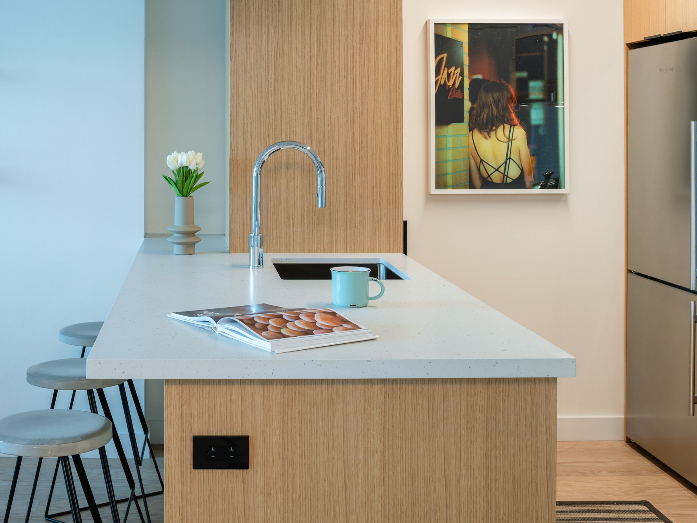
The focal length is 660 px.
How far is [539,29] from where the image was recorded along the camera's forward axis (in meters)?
3.01

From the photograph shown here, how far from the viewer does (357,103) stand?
2.48m

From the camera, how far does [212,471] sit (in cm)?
107

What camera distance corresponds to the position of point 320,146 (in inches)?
97.9

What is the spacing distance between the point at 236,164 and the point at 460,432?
166cm

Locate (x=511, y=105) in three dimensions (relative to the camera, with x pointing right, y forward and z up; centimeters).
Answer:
(75, 301, 72)

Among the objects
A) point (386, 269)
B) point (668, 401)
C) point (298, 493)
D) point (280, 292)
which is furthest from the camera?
point (668, 401)

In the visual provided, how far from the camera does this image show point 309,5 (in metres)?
2.43

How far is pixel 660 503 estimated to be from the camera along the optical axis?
2.53 metres

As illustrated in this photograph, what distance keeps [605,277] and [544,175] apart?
1.92 feet

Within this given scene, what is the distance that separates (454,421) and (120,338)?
0.59m

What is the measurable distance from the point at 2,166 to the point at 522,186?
230 cm

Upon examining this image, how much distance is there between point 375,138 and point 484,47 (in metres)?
0.89

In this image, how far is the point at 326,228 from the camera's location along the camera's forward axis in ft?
8.30

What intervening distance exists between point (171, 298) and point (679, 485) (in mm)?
2274

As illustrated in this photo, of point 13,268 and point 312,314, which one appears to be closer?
point 312,314

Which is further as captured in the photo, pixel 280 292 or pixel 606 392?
pixel 606 392

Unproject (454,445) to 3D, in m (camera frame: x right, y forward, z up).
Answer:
(0.17, 1.08, -0.30)

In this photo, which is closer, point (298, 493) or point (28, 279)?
point (298, 493)

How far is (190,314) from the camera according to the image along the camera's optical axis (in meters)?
1.31

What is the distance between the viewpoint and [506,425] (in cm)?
108

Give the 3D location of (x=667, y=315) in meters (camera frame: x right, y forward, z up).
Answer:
(1.35, 2.76, -0.23)

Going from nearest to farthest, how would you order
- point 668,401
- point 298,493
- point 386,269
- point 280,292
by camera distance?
point 298,493 < point 280,292 < point 386,269 < point 668,401
